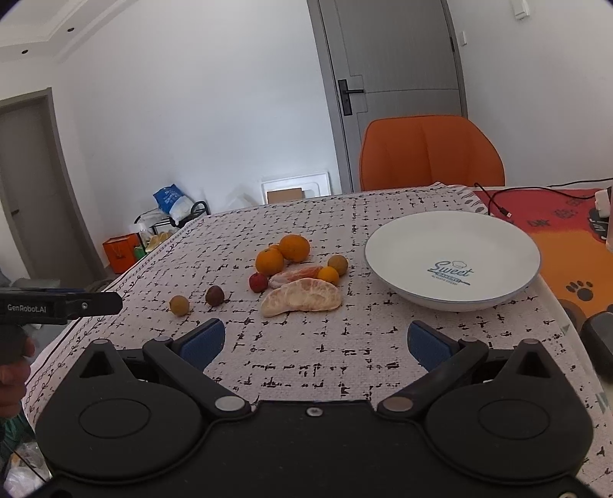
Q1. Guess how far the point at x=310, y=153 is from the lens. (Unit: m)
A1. 1.779 meters

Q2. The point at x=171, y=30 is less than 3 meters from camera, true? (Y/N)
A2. Y

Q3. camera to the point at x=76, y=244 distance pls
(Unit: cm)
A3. 201.9 centimeters

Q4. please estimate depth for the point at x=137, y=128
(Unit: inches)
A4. 70.8 inches

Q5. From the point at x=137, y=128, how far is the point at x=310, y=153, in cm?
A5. 142.7 centimeters

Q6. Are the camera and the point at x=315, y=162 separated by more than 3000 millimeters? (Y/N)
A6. N

